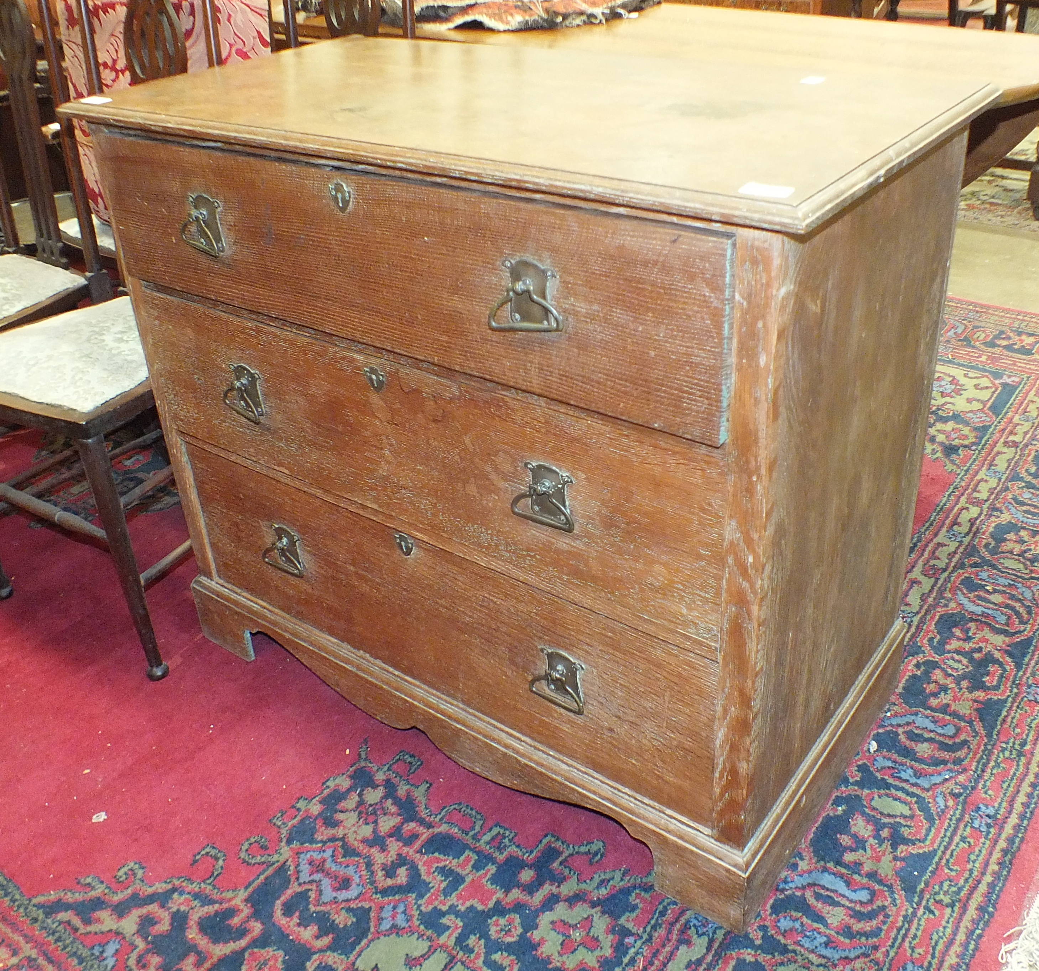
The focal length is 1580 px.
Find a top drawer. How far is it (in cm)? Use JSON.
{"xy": [441, 272], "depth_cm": 172.5}
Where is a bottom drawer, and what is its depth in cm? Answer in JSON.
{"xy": [472, 635], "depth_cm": 200.5}
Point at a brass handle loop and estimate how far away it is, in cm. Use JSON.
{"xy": [527, 299], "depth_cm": 166.0}
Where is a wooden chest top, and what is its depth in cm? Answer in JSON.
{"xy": [578, 118], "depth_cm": 177.1}
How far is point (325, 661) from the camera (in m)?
2.234
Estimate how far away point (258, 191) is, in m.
1.852
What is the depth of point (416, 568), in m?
2.021
